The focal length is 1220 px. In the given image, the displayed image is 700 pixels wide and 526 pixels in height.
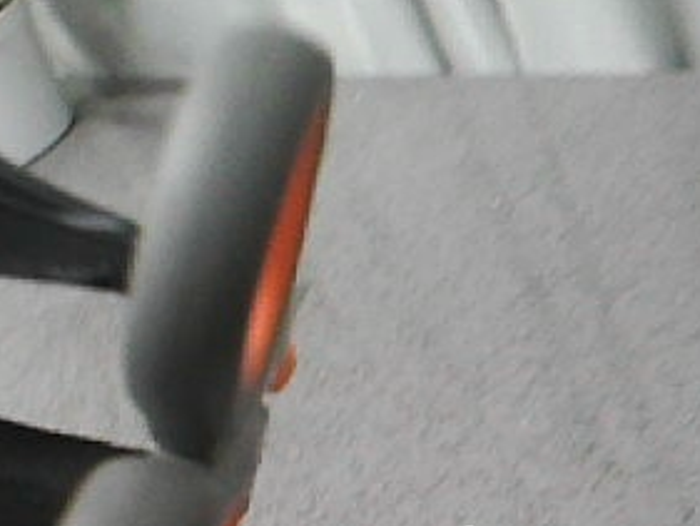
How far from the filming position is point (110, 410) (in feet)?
2.322

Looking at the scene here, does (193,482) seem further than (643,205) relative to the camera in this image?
No

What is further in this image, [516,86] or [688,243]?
[516,86]

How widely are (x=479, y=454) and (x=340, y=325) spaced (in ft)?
0.518

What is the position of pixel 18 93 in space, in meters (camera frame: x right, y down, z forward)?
(-0.287, -0.147, 1.049)

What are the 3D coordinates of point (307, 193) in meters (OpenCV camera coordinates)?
(-0.004, -0.006, 0.112)

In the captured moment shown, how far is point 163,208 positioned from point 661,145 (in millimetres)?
630

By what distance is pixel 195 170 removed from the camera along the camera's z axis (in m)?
0.104

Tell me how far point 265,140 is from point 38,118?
100.8 cm

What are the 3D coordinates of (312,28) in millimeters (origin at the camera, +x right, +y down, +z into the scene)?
(-29, -179, 942)

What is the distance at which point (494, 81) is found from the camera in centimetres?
86.3

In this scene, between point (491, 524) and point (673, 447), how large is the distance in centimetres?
8.0

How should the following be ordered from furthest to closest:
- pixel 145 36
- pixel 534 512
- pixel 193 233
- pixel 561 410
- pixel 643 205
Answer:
pixel 145 36, pixel 643 205, pixel 561 410, pixel 534 512, pixel 193 233

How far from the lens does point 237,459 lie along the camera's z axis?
0.369 ft

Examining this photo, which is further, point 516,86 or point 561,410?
point 516,86

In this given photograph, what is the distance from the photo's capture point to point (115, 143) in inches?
41.15

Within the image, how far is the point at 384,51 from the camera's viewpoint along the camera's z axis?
91.0 cm

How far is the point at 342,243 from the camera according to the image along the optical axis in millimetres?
757

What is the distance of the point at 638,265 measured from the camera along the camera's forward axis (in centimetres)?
61.6

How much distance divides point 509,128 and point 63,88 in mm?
500

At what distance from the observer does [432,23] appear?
0.874 m

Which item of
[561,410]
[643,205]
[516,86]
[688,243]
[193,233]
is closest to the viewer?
[193,233]

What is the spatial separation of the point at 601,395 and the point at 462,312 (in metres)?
0.113
